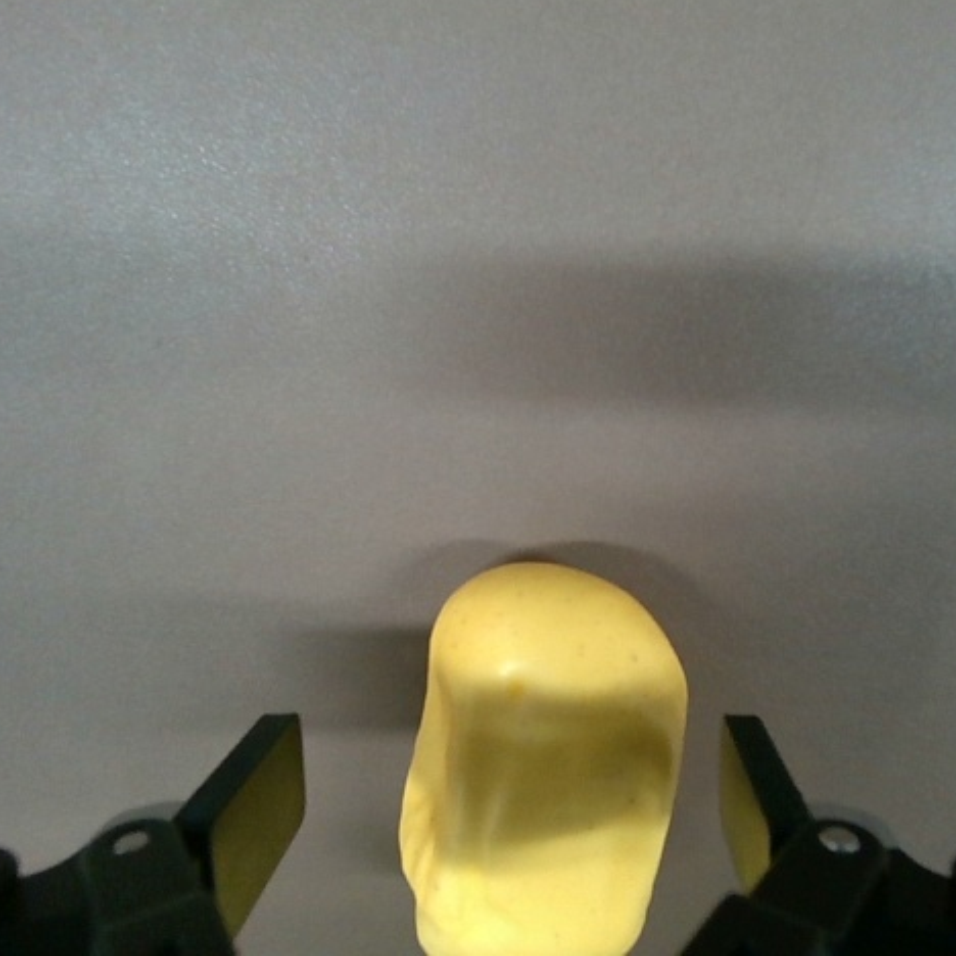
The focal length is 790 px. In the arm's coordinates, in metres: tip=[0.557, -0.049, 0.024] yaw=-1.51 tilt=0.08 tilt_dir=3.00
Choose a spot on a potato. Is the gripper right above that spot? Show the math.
Potato: pixel (548, 754)
Where the gripper would land: (512, 773)
Gap right in the image: about 0.009 m
Gap up in the image: about 0.016 m
Image right, in the arm's axes = (cos(yaw), sin(yaw)) = (cos(-1.51), sin(-1.51)) = (0.061, -0.998)
Image up, in the arm's axes = (-sin(yaw), cos(yaw)) = (0.998, 0.061)
Move = gap right * image right + gap up * image up = 0.009 * (0.061, -0.998) + 0.016 * (0.998, 0.061) = (0.017, -0.008) m
New position = tip + move = (0.557, -0.049) + (0.017, -0.008) = (0.574, -0.057) m
Distance to move = sqrt(0.017^2 + (-0.008)^2) = 0.019 m
Lined up (within 0.02 m)? 0.019 < 0.02, so yes
